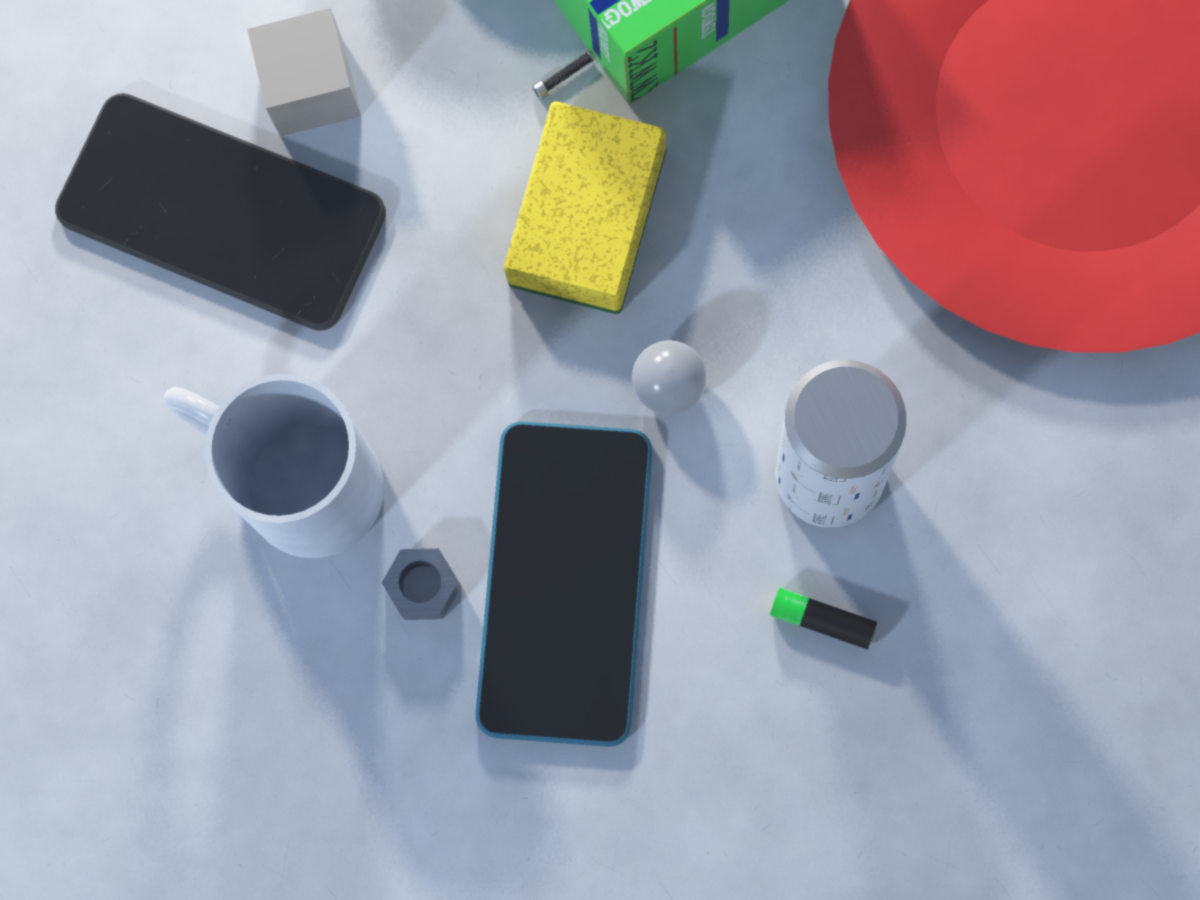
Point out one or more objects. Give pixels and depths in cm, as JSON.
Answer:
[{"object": "can", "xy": [839, 442], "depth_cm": 105.7}, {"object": "sponge", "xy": [585, 207], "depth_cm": 119.1}]

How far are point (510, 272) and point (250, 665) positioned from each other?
0.23 metres

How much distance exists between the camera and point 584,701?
1164 mm

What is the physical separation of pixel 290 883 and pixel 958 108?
50.2 centimetres

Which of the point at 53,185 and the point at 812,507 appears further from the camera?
the point at 53,185

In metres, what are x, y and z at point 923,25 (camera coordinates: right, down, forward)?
(0.162, -0.213, 1.225)

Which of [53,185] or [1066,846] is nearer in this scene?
[1066,846]

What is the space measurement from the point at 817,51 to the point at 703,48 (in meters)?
0.06

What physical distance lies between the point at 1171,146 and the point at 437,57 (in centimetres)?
37.1

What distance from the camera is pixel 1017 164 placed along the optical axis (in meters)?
1.21

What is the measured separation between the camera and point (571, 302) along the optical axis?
1.21 metres

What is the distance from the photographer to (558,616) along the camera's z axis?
3.849 ft

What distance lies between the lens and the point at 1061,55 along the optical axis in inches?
48.21

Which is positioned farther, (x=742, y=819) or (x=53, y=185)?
(x=53, y=185)

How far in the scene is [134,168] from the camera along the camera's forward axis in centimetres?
122.7

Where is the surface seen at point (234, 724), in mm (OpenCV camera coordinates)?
(-176, 132, 1177)

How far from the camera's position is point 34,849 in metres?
1.17

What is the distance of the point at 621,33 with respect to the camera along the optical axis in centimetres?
116.6
